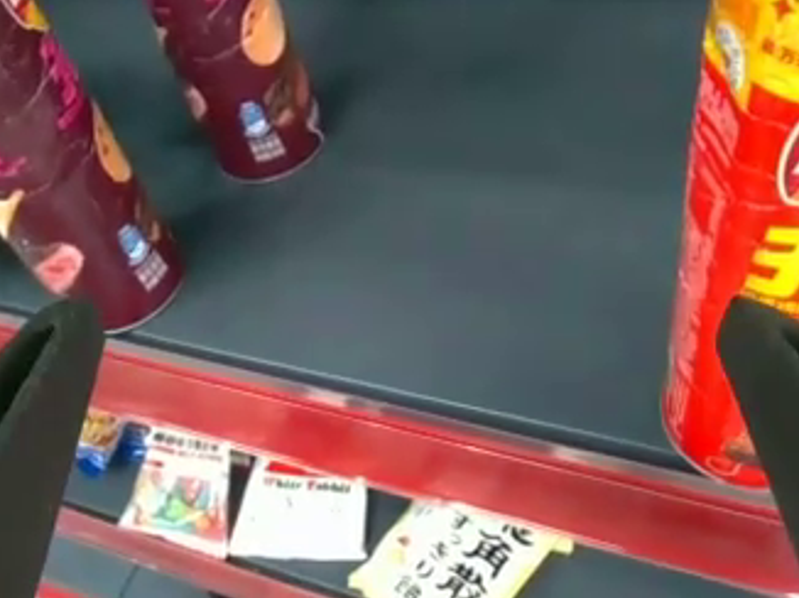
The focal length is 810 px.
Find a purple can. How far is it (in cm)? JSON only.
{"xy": [214, 3], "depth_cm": 34.9}
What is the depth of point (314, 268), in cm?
39.3
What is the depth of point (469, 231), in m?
0.383
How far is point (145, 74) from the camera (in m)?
0.537
